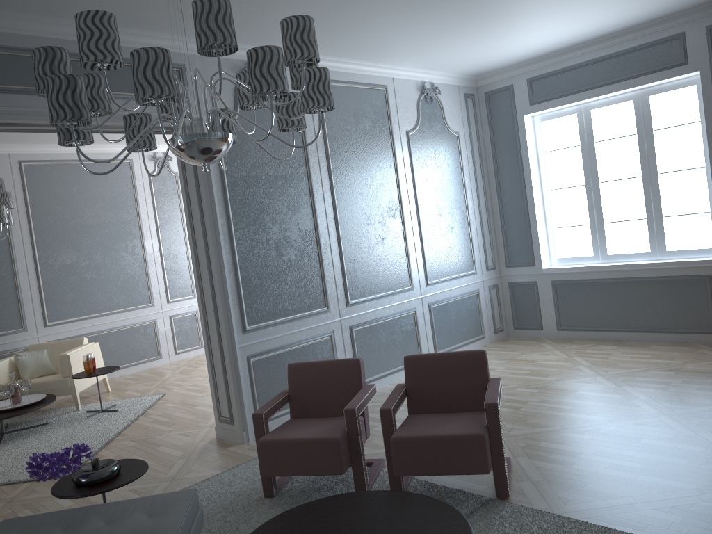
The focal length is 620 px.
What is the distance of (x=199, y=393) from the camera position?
19.4 feet

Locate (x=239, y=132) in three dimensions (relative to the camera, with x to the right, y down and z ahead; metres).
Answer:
(-0.82, -0.87, 4.36)

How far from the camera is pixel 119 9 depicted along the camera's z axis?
3.44 meters

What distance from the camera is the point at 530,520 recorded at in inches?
104

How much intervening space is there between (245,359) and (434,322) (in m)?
2.10

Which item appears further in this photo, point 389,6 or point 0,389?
point 0,389

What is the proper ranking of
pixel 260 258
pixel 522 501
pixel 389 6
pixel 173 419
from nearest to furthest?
pixel 522 501, pixel 389 6, pixel 260 258, pixel 173 419

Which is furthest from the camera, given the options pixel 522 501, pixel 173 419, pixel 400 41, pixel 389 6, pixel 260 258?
pixel 173 419

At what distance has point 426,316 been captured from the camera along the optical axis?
5666mm

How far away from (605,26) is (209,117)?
13.8ft

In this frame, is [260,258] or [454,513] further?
[260,258]

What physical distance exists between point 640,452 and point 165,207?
6297mm

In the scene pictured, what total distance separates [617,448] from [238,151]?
3.02 m

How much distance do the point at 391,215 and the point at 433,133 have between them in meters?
1.05

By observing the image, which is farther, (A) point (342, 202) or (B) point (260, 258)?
(A) point (342, 202)

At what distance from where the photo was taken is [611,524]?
255 centimetres

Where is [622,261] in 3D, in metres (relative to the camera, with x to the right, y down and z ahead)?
(2.51, 0.05, 5.81)

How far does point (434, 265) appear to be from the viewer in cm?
580

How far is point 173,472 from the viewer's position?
3855 mm

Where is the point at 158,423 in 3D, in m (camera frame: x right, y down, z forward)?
(-1.62, 1.36, 5.04)

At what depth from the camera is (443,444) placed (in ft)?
9.27

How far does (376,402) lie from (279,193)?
5.80ft

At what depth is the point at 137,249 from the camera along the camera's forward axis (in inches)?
298
